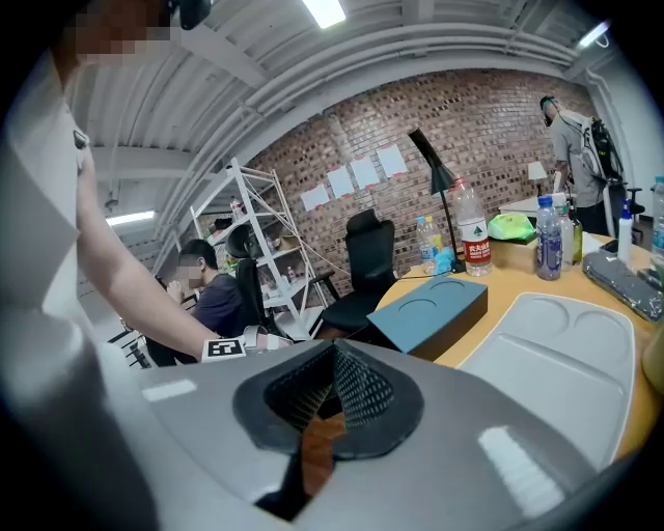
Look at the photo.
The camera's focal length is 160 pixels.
> If I'm looking through this camera, how far away is the black office chair at 368,259? Measure in m. A rough figure will do. Reply in plain English.
In this image, the depth of the black office chair at 368,259 is roughly 1.3 meters.
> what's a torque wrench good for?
it lets you tighten a bolt to a set torque so it isn't too loose or too tight.
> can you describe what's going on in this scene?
it's an indoor workspace with a brick wall, exposed pipes on the ceiling and a table holding bottles, a box and a pale divided tray. one person is sitting on the left, another is standing at the back right with a backpack on, and someone's arm is close to the camera. a dark gripper piece is in the foreground.
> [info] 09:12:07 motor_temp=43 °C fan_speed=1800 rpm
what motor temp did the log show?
43 °c
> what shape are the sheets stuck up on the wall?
they're rectangular.
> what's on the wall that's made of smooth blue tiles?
the wall is actually brick, with white paper sheets on it
> Let me know the depth of the box at 430,310. Measure in m. A rough figure will do. Reply in plain English.
The distance between the lens and the box at 430,310 is 0.3 meters.
